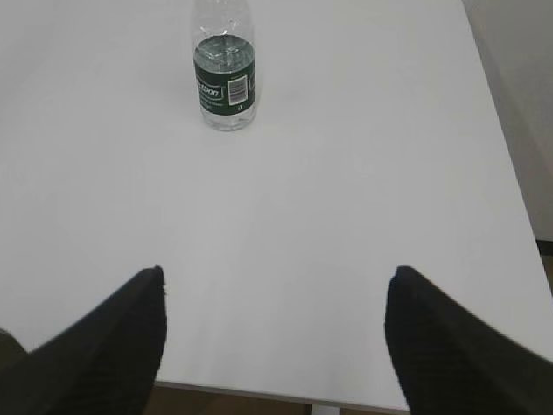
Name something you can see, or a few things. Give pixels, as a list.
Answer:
- dark green label band (225, 71)

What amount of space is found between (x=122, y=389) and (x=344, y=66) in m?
0.516

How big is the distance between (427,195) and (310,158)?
0.407 feet

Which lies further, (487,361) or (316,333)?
(316,333)

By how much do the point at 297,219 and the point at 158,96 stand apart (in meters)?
0.229

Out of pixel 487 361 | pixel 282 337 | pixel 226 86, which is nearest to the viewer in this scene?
pixel 487 361

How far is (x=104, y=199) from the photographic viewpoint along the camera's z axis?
415 millimetres

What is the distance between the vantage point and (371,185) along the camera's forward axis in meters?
0.435

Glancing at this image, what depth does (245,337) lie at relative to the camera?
344 millimetres

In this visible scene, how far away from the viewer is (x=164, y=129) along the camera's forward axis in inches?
18.53

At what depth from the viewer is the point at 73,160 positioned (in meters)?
0.440

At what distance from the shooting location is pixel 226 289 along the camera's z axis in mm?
366

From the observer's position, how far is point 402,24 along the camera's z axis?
0.600 metres

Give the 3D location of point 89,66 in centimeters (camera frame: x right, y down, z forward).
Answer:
(-22.7, -17.2, 52.2)

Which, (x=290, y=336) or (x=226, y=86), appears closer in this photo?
(x=290, y=336)

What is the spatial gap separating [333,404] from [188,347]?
0.386ft

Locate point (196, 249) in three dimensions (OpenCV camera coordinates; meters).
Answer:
(-0.072, 0.038, 0.387)

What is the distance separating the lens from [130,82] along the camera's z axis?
0.509m
